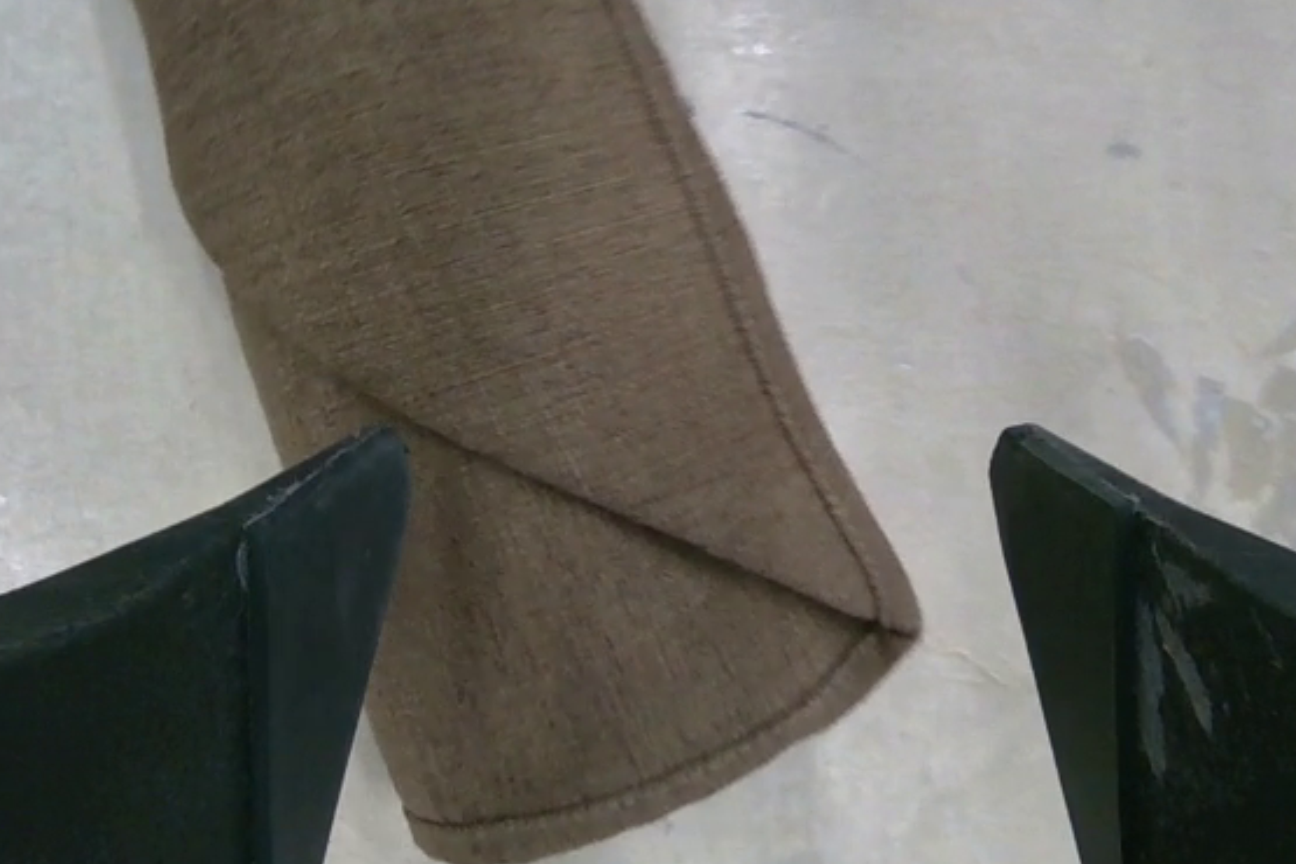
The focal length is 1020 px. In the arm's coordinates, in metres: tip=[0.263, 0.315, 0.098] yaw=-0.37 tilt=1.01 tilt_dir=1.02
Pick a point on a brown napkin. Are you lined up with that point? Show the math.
Brown napkin: pixel (468, 225)
Spot straight below the gripper: (630, 441)
Offset right in the image ≈ -0.033 m
Offset up in the image ≈ 0.040 m
Image right, in the arm's axes = (cos(yaw), sin(yaw)) = (cos(-0.37), sin(-0.37)) = (0.932, -0.362)
Image up, in the arm's axes = (-sin(yaw), cos(yaw)) = (0.362, 0.932)
Move = offset right · image right + offset up · image up = -0.033 · (0.932, -0.362) + 0.040 · (0.362, 0.932) = (-0.016, 0.049) m
Target = tip + move = (0.263, 0.315) + (-0.016, 0.049) = (0.247, 0.364) m
Length of the move = √((-0.016)² + 0.049²) = 0.052 m
Lined up (within 0.02 m)? 0.052 ≥ 0.02, so no
